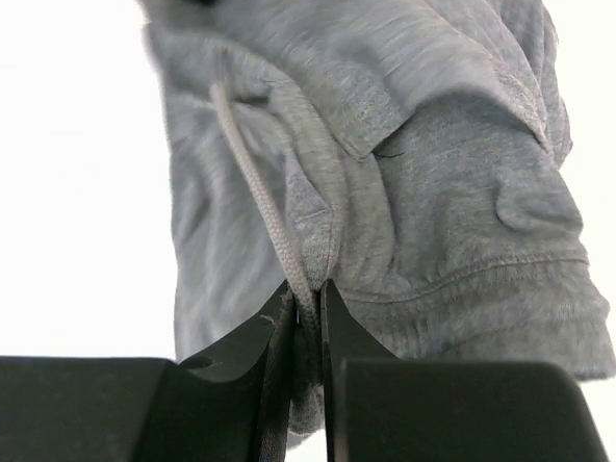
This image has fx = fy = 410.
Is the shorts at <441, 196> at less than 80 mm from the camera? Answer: no
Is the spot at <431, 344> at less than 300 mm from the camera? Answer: yes
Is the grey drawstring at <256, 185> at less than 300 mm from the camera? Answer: yes
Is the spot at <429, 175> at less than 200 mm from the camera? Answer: yes
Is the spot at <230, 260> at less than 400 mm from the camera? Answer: yes
